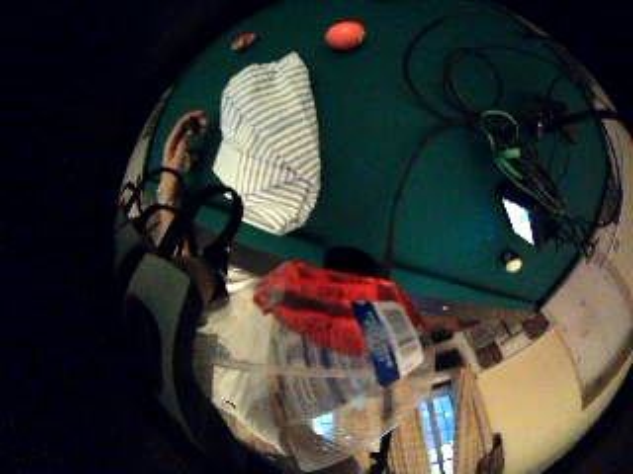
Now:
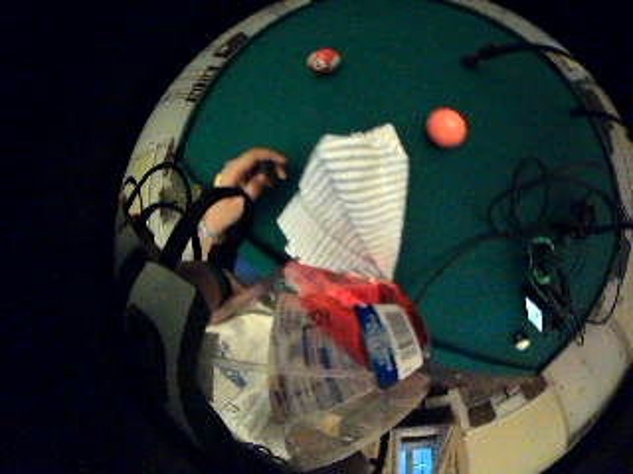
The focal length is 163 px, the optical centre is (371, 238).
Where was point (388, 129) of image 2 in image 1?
[291, 54]
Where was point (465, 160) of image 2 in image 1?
[375, 56]
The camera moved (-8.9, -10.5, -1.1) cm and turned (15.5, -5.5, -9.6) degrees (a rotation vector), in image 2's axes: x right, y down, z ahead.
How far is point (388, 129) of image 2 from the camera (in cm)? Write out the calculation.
Same point in image 1: (291, 54)
Lens distortion: too large to triangulate
Depth ≈ 20.9 cm
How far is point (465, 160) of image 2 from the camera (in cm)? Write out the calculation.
Same point in image 1: (375, 56)
Lens distortion: too large to triangulate
Depth ≈ 21.9 cm
